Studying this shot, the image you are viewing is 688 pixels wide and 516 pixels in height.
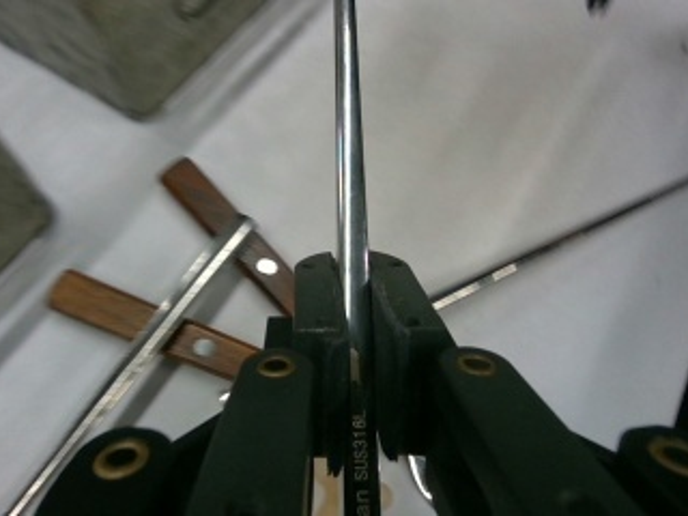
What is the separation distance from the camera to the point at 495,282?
0.19m

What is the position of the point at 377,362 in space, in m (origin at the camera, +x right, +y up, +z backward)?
(0.006, -0.020, -0.089)

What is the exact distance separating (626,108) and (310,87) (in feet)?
0.52

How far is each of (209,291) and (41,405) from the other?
69 millimetres

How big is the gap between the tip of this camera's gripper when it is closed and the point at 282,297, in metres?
0.06

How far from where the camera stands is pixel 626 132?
23.7 cm

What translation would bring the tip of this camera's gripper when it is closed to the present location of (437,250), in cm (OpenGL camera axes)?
(3.7, 1.1, -8.3)

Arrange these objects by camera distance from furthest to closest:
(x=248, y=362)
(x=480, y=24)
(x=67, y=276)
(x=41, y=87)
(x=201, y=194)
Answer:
1. (x=480, y=24)
2. (x=41, y=87)
3. (x=201, y=194)
4. (x=67, y=276)
5. (x=248, y=362)

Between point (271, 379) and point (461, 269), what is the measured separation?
0.14 m

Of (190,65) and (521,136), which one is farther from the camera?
(521,136)

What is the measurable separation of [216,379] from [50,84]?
0.524 ft

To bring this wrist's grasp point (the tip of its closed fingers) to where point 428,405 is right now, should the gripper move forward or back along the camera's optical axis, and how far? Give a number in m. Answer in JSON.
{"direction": "back", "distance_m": 0.037}

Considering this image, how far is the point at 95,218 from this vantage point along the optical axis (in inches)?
7.18

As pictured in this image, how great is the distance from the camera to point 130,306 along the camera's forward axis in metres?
0.16

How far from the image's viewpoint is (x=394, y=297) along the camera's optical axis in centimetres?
9.0

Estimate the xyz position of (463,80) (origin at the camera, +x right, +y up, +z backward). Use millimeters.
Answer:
(59, 89, -239)

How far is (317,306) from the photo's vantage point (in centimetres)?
8.7

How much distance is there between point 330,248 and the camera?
0.625 feet

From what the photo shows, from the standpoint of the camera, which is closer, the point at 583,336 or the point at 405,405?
the point at 405,405

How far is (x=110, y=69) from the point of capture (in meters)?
0.18

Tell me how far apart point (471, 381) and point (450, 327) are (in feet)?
0.39

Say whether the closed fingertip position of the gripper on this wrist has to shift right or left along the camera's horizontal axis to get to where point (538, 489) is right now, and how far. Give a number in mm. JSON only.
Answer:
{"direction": "right", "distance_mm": 19}

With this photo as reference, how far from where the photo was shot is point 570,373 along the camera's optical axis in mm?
182

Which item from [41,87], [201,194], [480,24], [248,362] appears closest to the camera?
[248,362]

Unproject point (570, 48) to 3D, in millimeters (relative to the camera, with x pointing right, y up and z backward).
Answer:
(121, 112, -258)

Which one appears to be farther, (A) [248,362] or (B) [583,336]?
(B) [583,336]

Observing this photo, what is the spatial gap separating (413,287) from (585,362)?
12.4 centimetres
